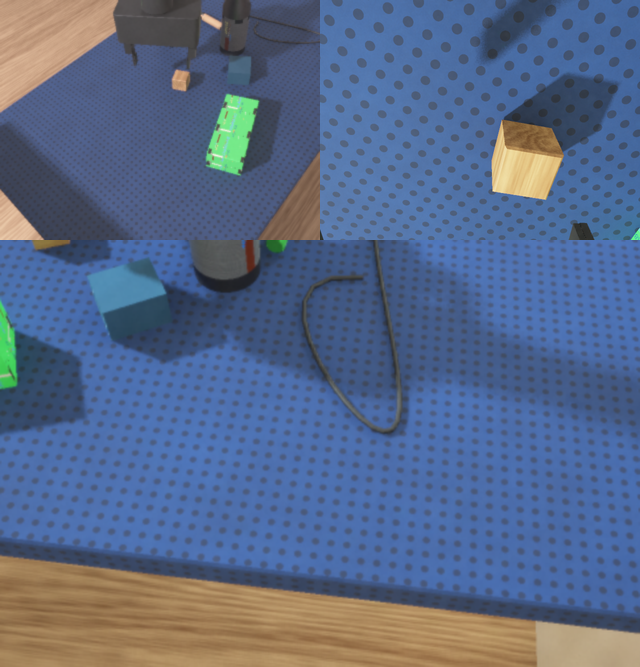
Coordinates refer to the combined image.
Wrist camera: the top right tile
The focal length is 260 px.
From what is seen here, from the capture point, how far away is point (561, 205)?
173 mm

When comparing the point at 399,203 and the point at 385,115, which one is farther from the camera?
the point at 399,203

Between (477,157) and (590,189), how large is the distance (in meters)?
0.076

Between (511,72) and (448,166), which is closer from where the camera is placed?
(511,72)

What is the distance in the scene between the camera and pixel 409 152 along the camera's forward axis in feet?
0.512

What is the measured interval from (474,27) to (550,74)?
45mm

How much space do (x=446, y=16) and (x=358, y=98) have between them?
6.5 cm

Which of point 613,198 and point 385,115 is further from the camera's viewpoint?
point 613,198

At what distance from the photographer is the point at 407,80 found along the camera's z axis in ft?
0.444

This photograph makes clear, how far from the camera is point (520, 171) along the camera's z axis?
125 mm

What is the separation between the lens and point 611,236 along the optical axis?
0.185 metres

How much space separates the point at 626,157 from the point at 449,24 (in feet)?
0.412

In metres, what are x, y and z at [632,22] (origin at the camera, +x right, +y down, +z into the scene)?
(0.071, -0.045, 0.120)

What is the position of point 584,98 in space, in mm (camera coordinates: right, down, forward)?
(55, -12, 138)

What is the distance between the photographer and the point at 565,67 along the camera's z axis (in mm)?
130

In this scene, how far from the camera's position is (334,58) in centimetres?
13.1

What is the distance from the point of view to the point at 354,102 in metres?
0.142

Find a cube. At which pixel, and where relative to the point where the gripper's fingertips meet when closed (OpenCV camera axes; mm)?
[525, 160], offset (35, -25, 20)
